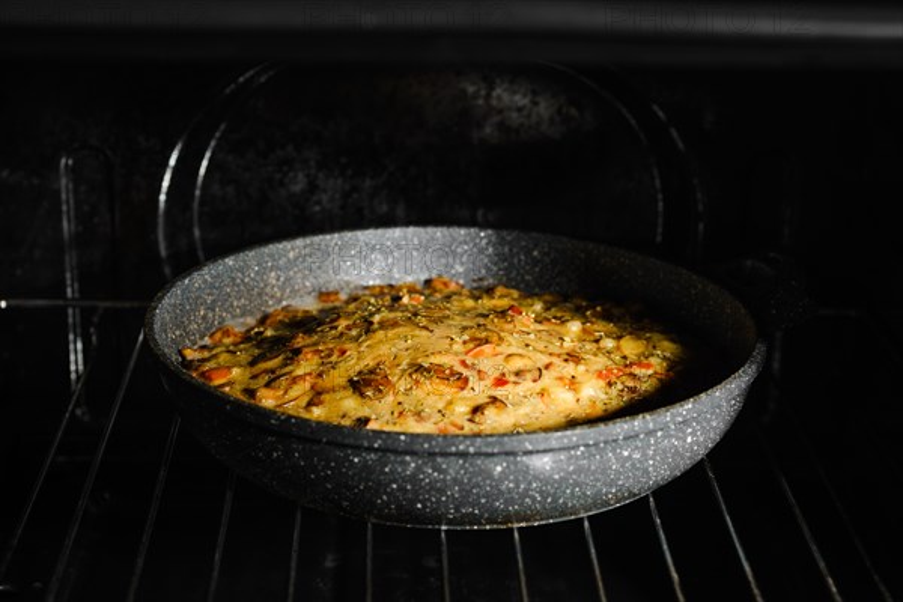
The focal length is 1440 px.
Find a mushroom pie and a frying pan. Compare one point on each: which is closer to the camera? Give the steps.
Mushroom pie: at (443, 358), depth ≈ 69.1 cm
Frying pan: at (456, 458), depth ≈ 61.0 cm
Depths: 61.0 < 69.1
Closer to the camera: frying pan
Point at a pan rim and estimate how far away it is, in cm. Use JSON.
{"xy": [456, 443], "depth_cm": 60.7}
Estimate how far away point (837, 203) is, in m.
0.881
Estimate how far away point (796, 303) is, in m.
0.723
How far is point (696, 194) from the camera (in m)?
0.882
